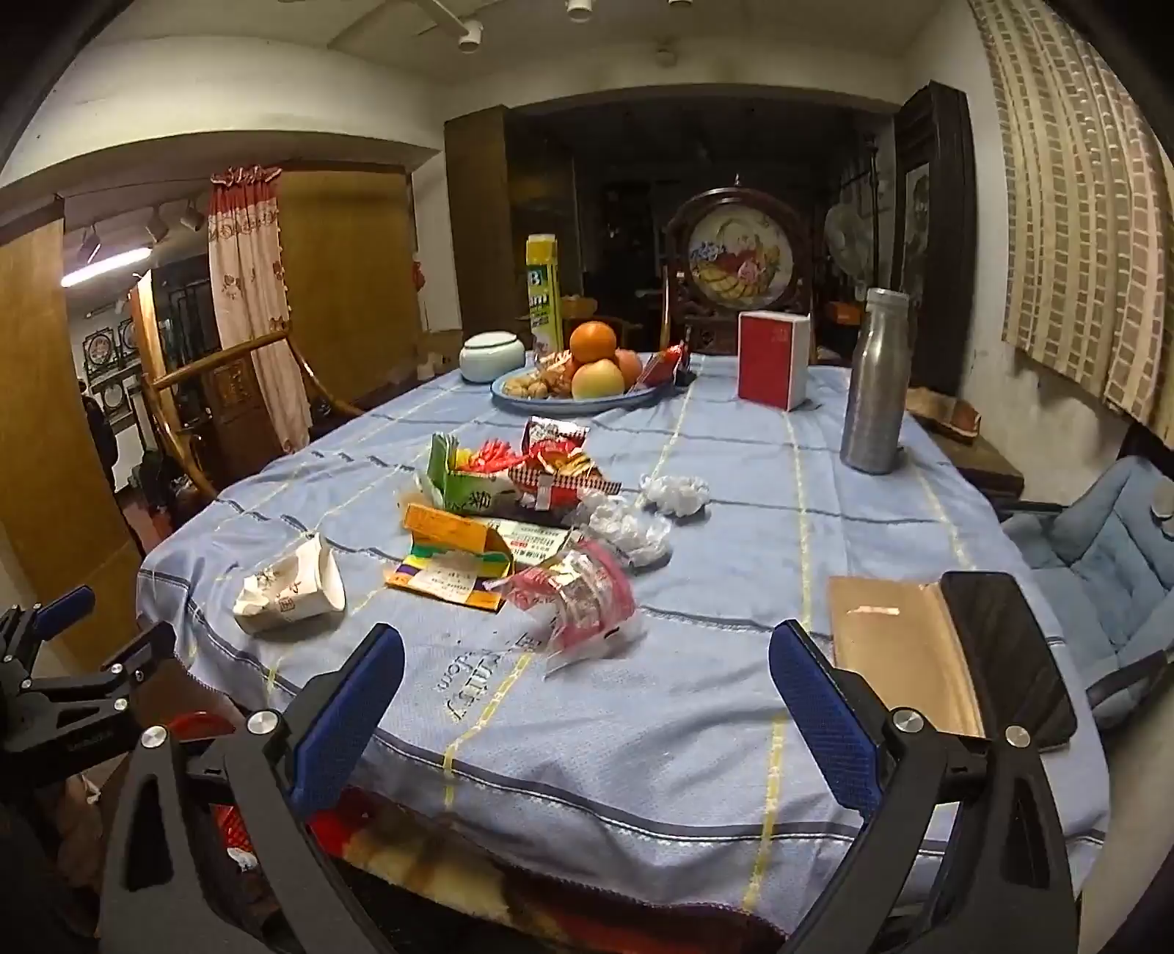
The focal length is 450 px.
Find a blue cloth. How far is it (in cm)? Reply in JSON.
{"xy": [621, 773], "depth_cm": 17.7}
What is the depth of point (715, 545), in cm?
36.9
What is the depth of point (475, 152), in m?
2.029
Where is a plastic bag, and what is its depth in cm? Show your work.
Location: (617, 521)
Opposite edges: (580, 501), (667, 553)
Size in pixels = sqrt((667 - 580)^2 + (553 - 501)^2) = 101 px
Actual size: about 7.7 cm
Depth = focal length * actual size / size in pixels = 450 * 7.7 / 101 = 34.3 cm
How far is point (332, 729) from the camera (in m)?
0.069
